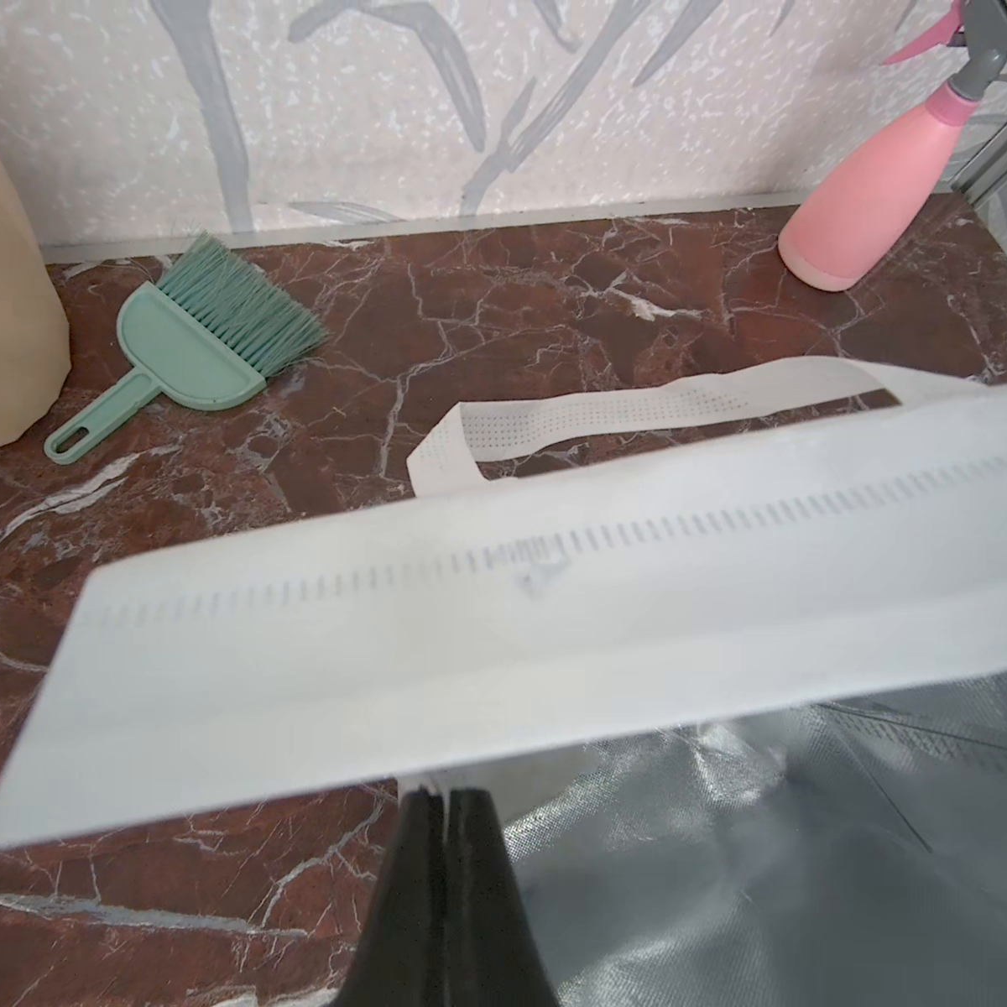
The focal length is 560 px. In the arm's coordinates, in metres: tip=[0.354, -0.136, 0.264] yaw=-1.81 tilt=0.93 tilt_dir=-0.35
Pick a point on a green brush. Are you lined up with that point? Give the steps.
Green brush: pixel (204, 349)
Spot straight below the gripper: (386, 802)
Offset right in the picture: about -0.144 m
Offset up in the picture: about 0.278 m
Picture right, in the arm's axes = (cos(yaw), sin(yaw)) = (cos(-1.81), sin(-1.81)) = (-0.237, -0.972)
Picture up, in the arm's axes = (-sin(yaw), cos(yaw)) = (0.972, -0.237)
Move = offset right * picture right + offset up * picture up = -0.144 * (-0.237, -0.972) + 0.278 * (0.972, -0.237) = (0.304, 0.074) m
Target = tip + move = (0.354, -0.136) + (0.304, 0.074) = (0.658, -0.062) m
Distance to move = sqrt(0.304^2 + 0.074^2) = 0.313 m
Lined up (within 0.02 m)? 0.313 >= 0.02, so no
